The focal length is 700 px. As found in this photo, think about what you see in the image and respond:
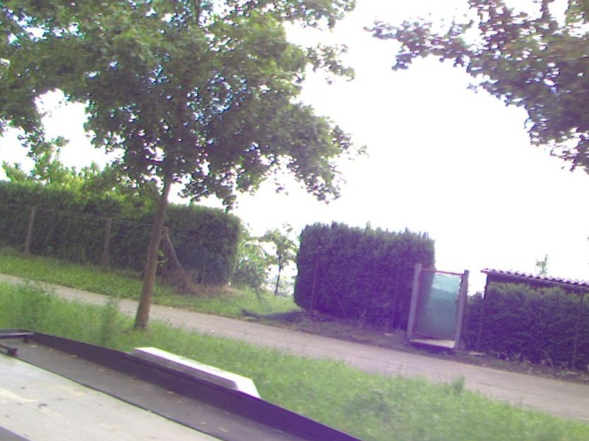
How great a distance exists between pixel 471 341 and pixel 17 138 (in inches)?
412

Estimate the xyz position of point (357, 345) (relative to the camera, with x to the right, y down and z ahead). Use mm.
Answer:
(1352, 2581, 14891)

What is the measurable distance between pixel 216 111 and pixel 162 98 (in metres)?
2.14

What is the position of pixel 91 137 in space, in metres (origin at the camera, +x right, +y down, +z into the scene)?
(-2.99, -1.17, 11.23)

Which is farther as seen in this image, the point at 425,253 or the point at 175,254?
the point at 175,254

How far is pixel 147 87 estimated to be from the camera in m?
9.18

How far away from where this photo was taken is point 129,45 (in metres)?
7.35

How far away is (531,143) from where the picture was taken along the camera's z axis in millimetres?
6046

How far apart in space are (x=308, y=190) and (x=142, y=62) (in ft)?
12.0

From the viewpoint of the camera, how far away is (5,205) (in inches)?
954

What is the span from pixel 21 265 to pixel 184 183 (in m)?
14.3

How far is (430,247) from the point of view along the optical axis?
16187 millimetres

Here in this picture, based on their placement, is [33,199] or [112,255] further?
[33,199]

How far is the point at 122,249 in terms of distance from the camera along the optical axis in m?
21.6

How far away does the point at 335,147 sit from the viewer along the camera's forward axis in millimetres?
10000

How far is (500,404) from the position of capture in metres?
8.62

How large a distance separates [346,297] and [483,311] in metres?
3.35

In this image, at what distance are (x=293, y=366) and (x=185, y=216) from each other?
41.2 ft

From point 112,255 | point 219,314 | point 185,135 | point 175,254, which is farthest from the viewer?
point 112,255

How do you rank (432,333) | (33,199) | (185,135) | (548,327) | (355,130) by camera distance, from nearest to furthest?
(185,135) < (355,130) < (548,327) < (432,333) < (33,199)

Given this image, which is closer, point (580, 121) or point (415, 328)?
point (580, 121)

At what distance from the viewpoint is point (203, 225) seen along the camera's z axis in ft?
66.2

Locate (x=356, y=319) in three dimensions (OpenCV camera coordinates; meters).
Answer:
(1.49, 2.28, 16.63)
